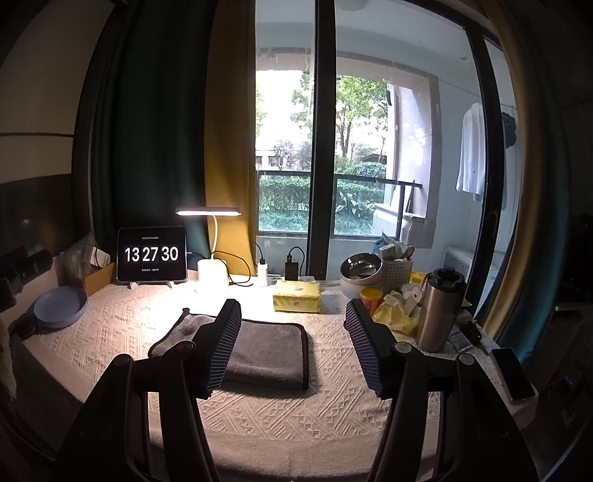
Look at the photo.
i need the depth for the yellow tissue pack
Answer in cm.
About 55 cm
distance from the spot at pixel <112, 178> to the spot at pixel <179, 288> in cm?
About 47 cm
Where in the image do you see the towel, and how far from the camera (in cm)?
<267, 356>, 39 cm
What is the direct line distance between the steel bottle near <441, 310> and the spot at pixel <120, 217> in cm?
About 98 cm
